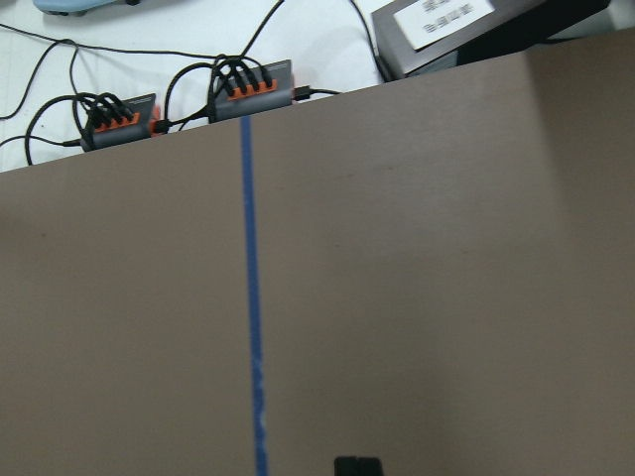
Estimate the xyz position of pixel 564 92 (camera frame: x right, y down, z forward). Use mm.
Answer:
(195, -114, 364)

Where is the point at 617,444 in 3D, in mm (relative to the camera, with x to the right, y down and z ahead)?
(200, 139, 305)

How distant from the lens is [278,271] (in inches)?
15.32

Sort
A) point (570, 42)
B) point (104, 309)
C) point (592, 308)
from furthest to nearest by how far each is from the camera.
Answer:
point (104, 309), point (570, 42), point (592, 308)

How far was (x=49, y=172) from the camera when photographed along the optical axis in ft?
1.544

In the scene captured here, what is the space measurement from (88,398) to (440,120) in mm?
388

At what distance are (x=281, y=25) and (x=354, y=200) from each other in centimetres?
29.2

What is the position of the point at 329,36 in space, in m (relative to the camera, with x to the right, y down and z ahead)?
(0.013, -0.234, 0.536)

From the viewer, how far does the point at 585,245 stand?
1.101 feet

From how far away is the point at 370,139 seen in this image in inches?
15.55

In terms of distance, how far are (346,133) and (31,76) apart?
0.516 meters

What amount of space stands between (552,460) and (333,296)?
7.49 inches

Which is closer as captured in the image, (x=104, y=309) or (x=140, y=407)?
(x=140, y=407)

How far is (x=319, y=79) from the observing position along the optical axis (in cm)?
52.6

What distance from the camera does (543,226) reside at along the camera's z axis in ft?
1.133

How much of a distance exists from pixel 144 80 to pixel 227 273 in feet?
1.100

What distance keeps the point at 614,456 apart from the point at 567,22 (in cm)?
38.2

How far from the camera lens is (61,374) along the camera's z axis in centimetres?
41.6

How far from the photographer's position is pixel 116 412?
0.395 meters

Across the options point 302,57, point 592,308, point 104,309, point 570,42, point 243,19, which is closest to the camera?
point 592,308

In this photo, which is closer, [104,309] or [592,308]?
[592,308]

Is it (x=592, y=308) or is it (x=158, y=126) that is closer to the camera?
(x=592, y=308)

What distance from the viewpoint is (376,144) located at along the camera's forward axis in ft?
1.288
